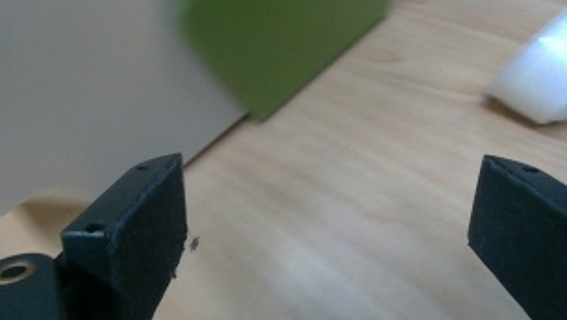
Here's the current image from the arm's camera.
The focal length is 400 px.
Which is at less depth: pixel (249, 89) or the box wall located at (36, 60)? The box wall located at (36, 60)
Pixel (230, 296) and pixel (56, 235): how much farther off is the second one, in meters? 0.021 m
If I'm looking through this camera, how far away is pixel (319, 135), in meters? 0.186 m
